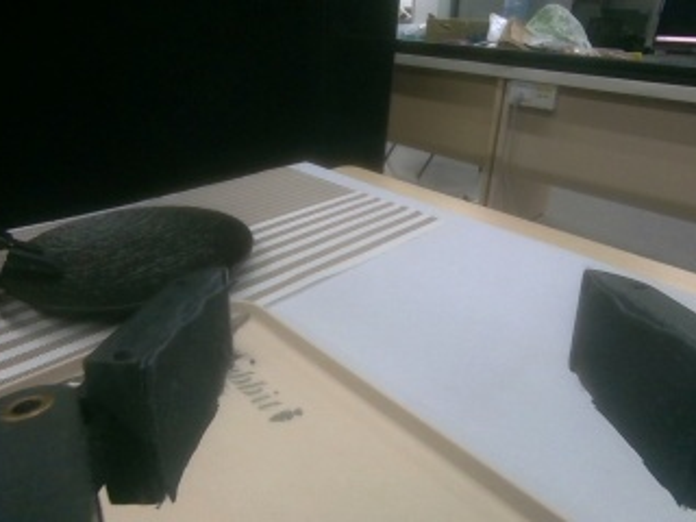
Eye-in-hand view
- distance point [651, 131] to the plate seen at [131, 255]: 101.3 centimeters
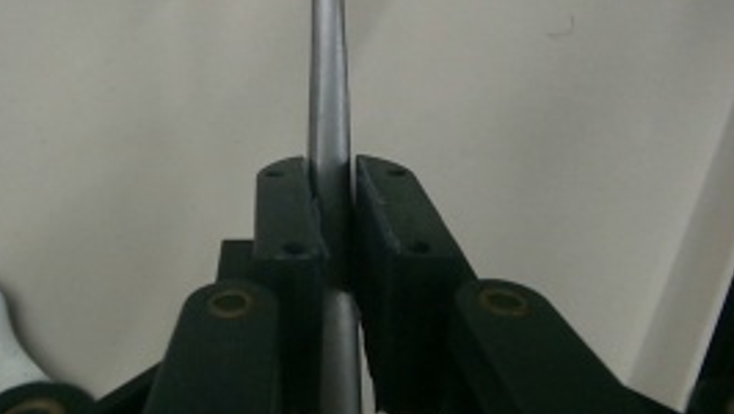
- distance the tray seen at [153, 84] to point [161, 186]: 2.7 centimeters
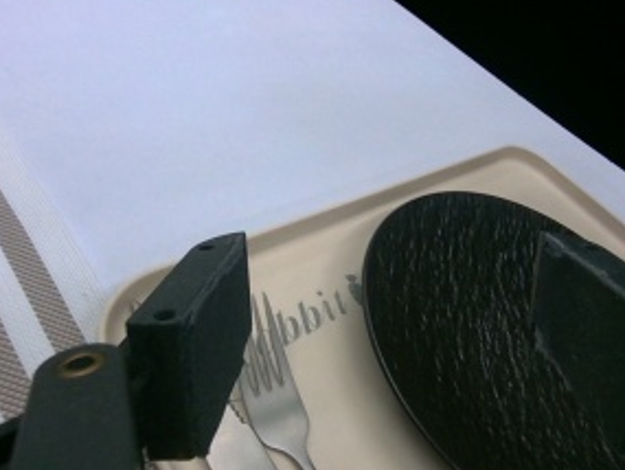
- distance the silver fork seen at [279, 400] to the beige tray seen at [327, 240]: 10.2 centimeters
